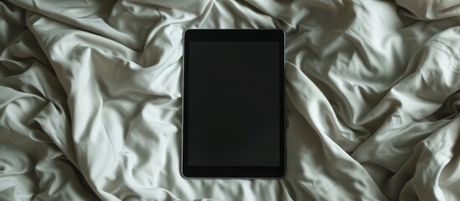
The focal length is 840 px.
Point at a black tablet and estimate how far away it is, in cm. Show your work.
Position in the image: (233, 103)
Edges: (231, 177), (235, 29)
Apparent size = √((235 − 231)² + (177 − 29)²) = 148 px
True size ≈ 24.5 cm
Depth = focal length × true size ÷ apparent size = 840 × 24.5 ÷ 148 = 139.1 cm
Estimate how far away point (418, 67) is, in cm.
135.1
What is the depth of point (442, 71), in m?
1.35
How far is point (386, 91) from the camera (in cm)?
137.3
